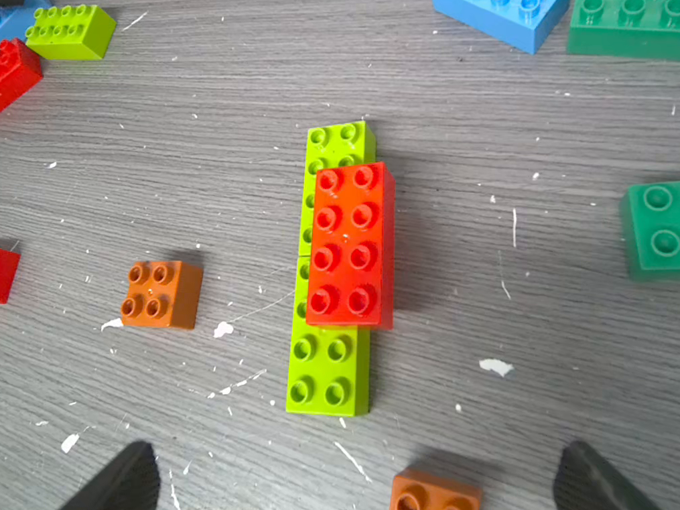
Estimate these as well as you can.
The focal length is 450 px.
Question: Give the depth of the orange-brown brick at (162, 300) relative to the camera. Give it in centimetres. Reply in plain English.
Answer: 23 centimetres, roughly.

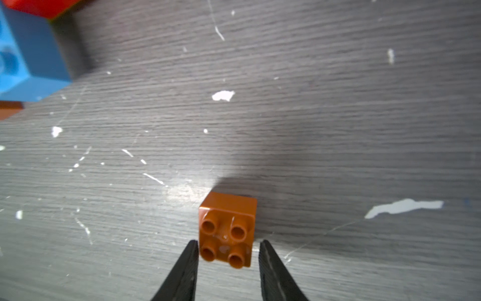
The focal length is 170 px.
Question: Give the depth of the small orange-brown square brick at (226, 211) relative to the camera. Give it in centimetres. Reply in plain English.
Answer: 9 centimetres, roughly.

